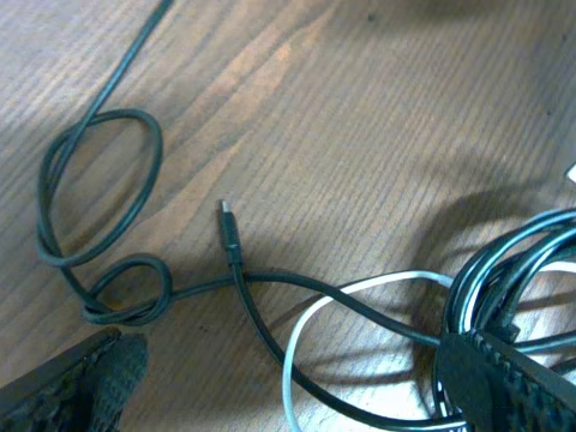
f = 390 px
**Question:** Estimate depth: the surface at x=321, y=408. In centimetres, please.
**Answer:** 16.8cm

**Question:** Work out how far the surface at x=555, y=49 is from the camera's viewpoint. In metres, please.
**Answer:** 0.215m

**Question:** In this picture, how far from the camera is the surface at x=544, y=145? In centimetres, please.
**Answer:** 19.9cm

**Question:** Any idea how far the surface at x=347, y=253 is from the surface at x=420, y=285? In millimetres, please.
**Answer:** 37mm

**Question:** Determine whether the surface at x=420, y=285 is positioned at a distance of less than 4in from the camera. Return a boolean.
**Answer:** false

